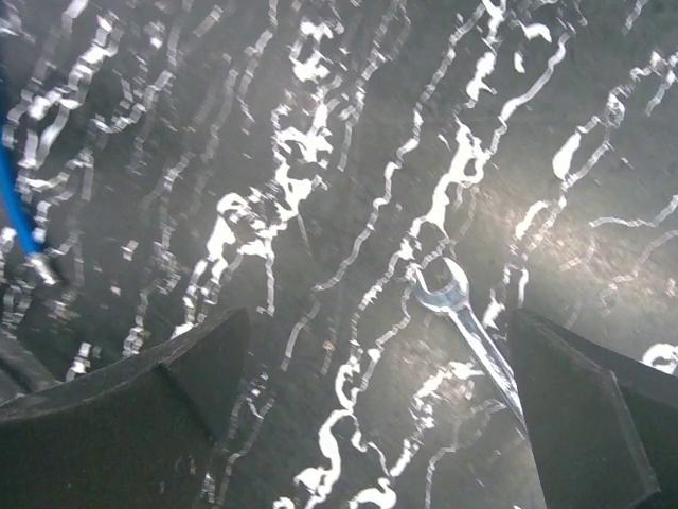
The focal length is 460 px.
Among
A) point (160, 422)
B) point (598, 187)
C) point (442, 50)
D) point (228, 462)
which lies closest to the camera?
point (160, 422)

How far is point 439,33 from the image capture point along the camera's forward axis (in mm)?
287

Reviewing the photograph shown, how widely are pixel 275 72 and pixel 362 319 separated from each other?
0.18 meters

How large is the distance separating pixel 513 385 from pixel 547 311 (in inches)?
1.89

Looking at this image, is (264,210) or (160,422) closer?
(160,422)

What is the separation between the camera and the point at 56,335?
406 mm

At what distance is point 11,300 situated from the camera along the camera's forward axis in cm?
42.9

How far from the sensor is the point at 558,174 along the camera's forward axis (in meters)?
0.26

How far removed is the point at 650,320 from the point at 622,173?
83 millimetres

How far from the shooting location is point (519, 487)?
25.8cm

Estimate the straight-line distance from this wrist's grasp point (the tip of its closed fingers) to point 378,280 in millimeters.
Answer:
149

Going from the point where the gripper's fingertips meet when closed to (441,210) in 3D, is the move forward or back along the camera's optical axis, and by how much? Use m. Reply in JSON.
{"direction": "forward", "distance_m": 0.133}

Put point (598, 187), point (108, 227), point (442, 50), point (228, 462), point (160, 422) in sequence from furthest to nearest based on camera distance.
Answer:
point (108, 227) > point (228, 462) > point (442, 50) > point (598, 187) > point (160, 422)

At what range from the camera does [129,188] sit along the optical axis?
380 millimetres

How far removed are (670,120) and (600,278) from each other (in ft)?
0.31

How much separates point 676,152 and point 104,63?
421mm

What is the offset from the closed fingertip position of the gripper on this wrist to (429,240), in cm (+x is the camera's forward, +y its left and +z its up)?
(13.5, -5.0, 2.8)

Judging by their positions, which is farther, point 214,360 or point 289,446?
point 289,446

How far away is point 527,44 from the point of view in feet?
0.87

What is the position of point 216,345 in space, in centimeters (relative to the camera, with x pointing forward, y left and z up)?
(12.7, 3.3, -2.4)

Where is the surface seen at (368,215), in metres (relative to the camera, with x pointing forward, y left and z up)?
(0.301, -0.020, 0.025)

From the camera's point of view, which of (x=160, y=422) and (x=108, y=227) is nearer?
(x=160, y=422)

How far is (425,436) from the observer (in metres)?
0.28

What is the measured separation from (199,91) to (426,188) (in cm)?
19.2

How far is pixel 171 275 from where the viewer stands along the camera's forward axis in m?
0.36

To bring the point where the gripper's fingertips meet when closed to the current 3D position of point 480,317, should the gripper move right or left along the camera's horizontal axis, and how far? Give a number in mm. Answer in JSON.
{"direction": "right", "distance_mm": 79}

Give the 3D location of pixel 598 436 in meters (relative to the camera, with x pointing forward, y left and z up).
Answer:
(0.083, -0.050, -0.035)
